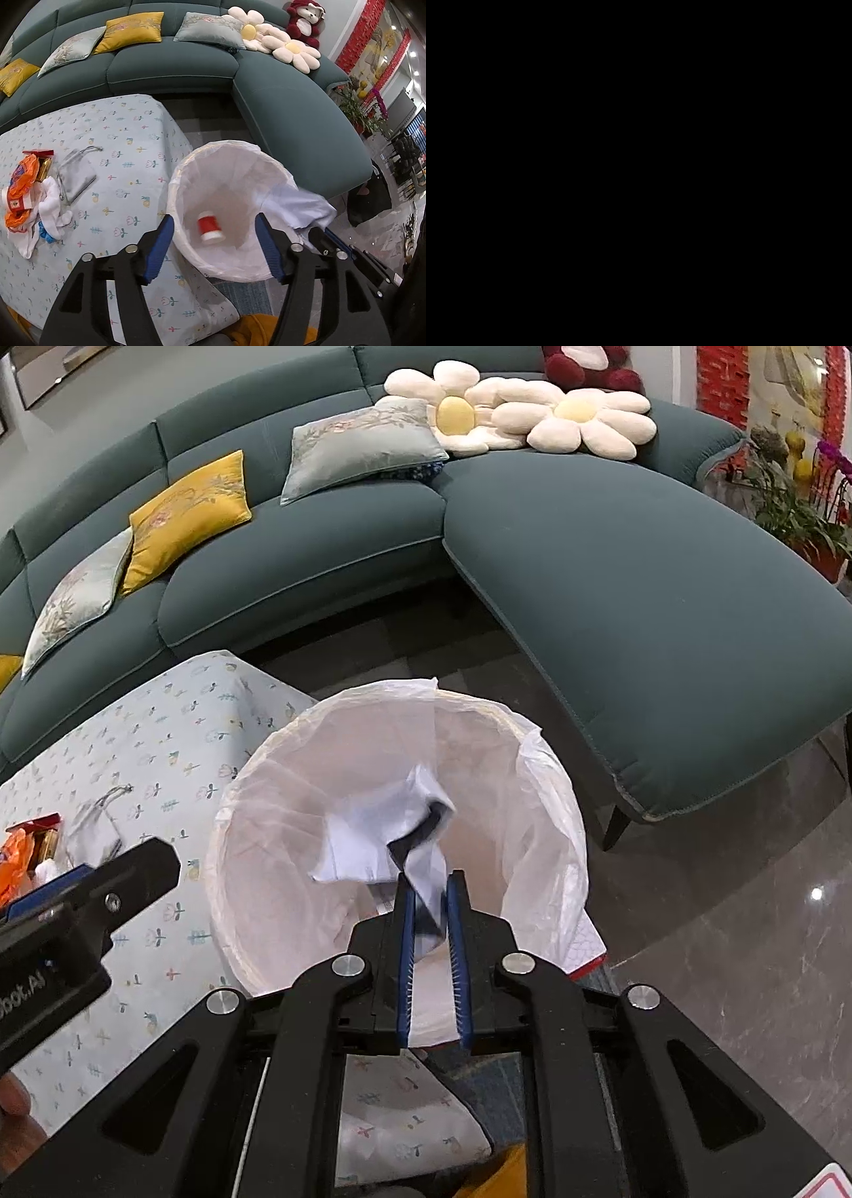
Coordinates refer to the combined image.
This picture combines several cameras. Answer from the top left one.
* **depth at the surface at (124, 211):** 233 millimeters.
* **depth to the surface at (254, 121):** 649 millimeters.
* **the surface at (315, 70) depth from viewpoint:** 929 millimeters.
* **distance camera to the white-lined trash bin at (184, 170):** 265 millimeters.
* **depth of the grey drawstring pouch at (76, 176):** 231 millimeters.
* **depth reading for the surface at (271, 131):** 570 millimeters.
